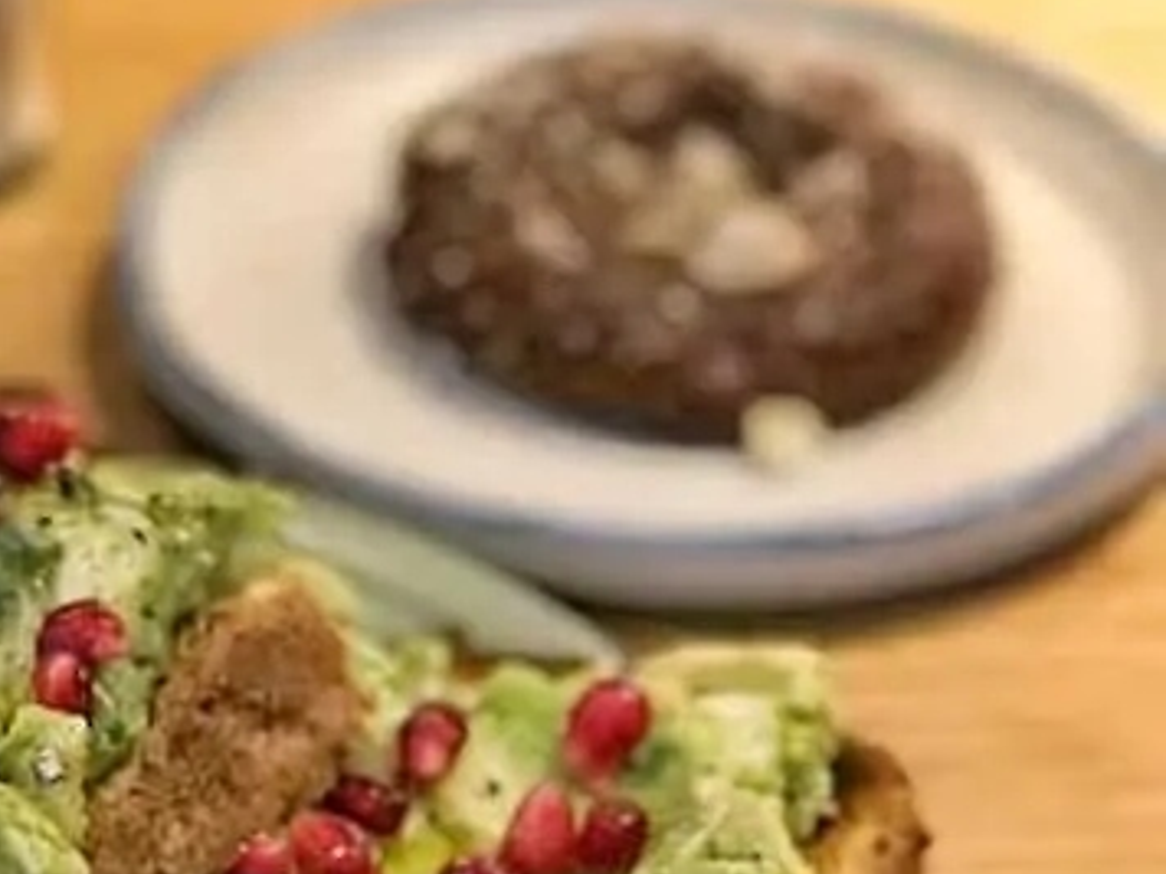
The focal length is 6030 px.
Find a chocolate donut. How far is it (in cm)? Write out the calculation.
Position in the image: (689, 240)
Edges: (401, 214), (990, 266)
Apparent size = sqrt((990 - 401)^2 + (266 - 214)^2) = 591 px
Real size: about 8.3 cm
Depth = focal length * real size / apparent size = 6030 * 8.3 / 591 = 84.7 cm
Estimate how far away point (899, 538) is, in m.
0.807
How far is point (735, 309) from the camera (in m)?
0.833
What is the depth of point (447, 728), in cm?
72.8
